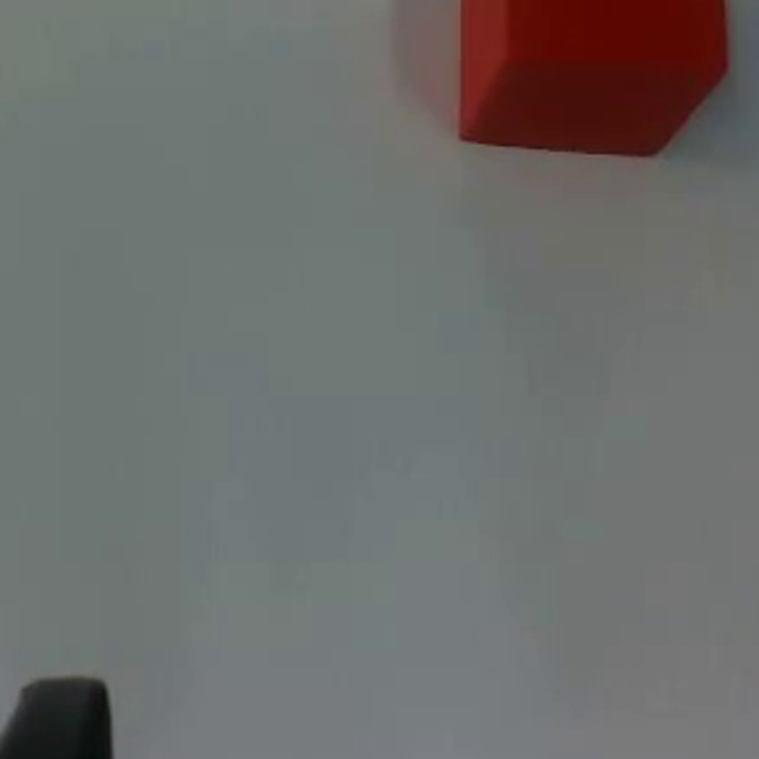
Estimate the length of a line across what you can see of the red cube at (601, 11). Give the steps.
True span: about 6.4 cm
Edge pixels: (461, 9), (725, 14)
Span in pixels = sqrt((725 - 461)^2 + (14 - 9)^2) = 264 px
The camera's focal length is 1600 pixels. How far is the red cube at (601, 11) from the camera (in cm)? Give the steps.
Depth = focal length * true span / span in pixels = 1600 * 6.4 / 264 = 38.8 cm
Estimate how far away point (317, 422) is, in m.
0.37
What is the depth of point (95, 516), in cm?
36.1
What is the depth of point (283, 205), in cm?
38.6
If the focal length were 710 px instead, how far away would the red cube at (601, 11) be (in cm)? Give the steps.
Depth = focal length * true span / span in pixels = 710 * 6.4 / 264 = 17.2 cm
